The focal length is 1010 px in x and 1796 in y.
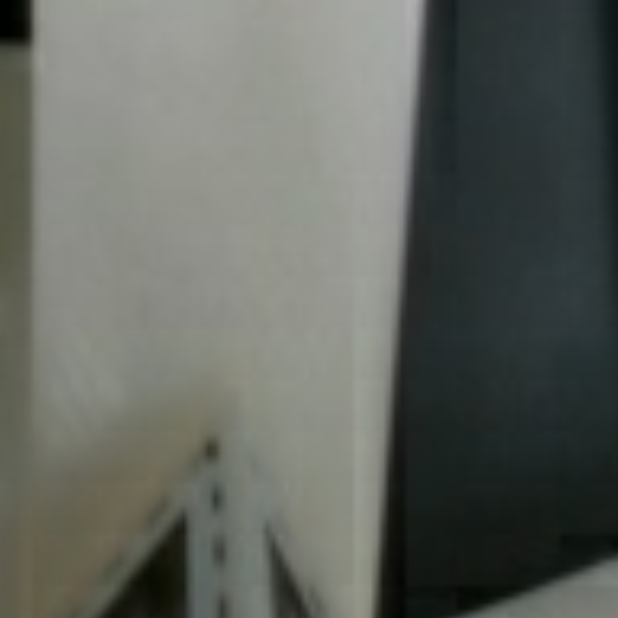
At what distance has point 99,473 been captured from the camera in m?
0.086

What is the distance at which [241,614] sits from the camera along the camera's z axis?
7.0 centimetres

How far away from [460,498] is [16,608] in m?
0.130

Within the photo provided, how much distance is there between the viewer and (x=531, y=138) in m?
0.194

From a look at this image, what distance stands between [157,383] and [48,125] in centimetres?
1.5

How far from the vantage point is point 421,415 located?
201 millimetres

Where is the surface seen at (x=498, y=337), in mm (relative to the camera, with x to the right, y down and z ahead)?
(36, 3, 201)

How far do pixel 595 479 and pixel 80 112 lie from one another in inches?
5.97

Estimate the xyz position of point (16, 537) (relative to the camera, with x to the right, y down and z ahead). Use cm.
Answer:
(-2.6, 1.1, 8.7)

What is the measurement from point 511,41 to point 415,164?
0.021m

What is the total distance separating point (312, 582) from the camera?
0.286 ft

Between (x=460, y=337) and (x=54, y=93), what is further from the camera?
(x=460, y=337)

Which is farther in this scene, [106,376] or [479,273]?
[479,273]

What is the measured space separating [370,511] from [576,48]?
116 mm

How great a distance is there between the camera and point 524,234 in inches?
7.78

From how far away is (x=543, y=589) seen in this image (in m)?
0.212

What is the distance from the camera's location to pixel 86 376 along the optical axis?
0.084 metres

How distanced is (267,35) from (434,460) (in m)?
0.129

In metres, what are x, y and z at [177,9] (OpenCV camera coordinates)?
(-0.010, -0.013, 0.080)

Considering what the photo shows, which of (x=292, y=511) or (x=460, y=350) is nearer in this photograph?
(x=292, y=511)

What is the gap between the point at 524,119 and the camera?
193 mm
